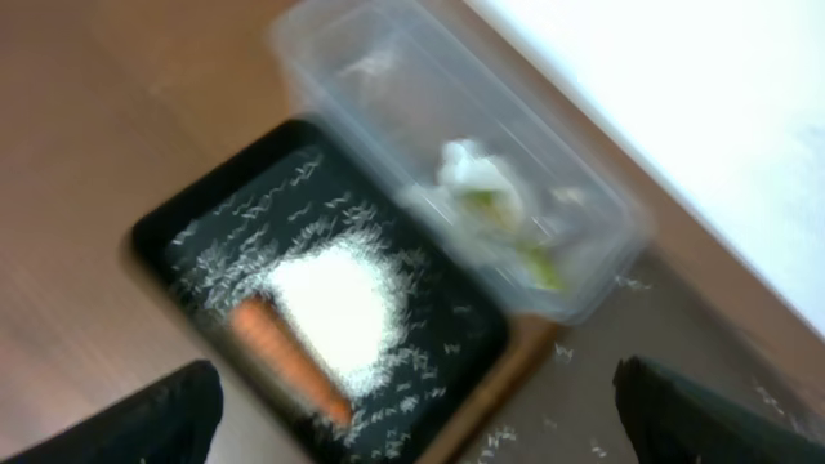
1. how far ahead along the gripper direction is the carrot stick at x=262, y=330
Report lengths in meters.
0.181 m
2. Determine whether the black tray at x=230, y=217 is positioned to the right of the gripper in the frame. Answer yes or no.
no
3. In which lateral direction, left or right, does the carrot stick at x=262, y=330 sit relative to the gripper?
left
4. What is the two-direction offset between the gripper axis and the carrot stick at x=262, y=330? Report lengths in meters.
left by 0.116 m; down by 0.134 m
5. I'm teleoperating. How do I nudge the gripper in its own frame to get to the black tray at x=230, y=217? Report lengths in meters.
left by 0.160 m; down by 0.075 m; forward by 0.259 m
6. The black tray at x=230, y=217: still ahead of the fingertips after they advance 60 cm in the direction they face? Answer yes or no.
no
